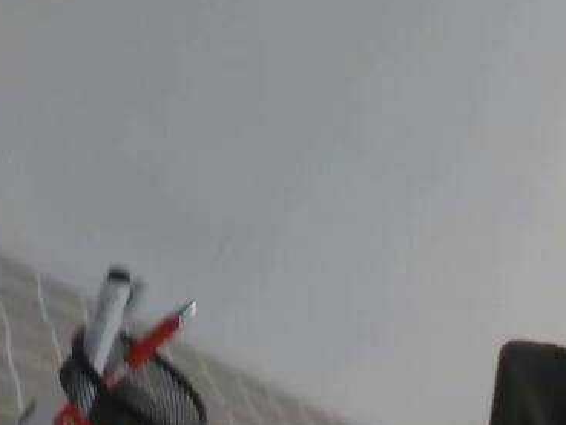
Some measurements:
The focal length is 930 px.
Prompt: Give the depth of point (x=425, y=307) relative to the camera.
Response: approx. 102.7cm

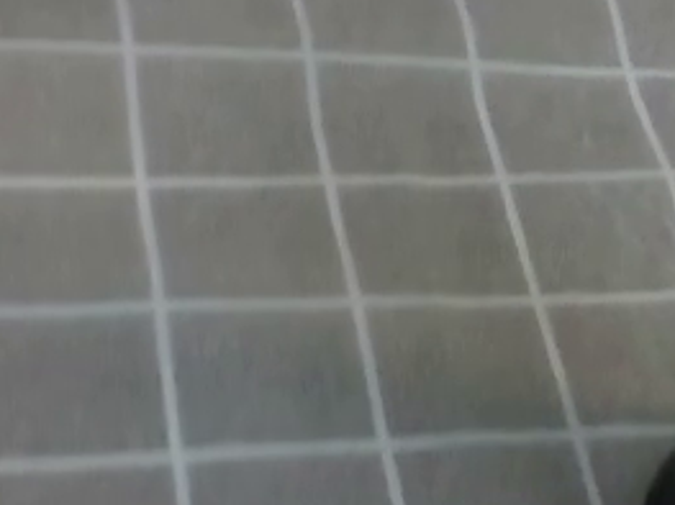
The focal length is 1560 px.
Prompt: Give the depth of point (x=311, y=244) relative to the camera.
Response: approx. 42.6cm

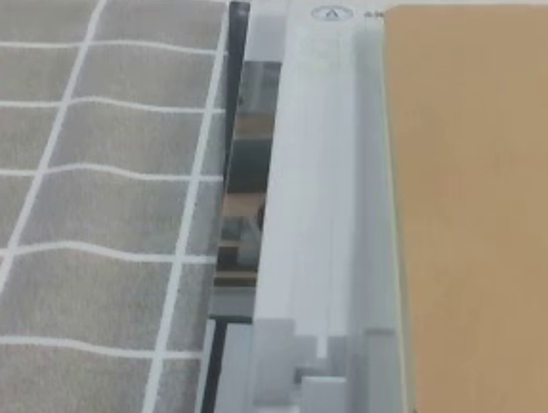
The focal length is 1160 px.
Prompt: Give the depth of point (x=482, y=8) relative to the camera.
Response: approx. 40.0cm

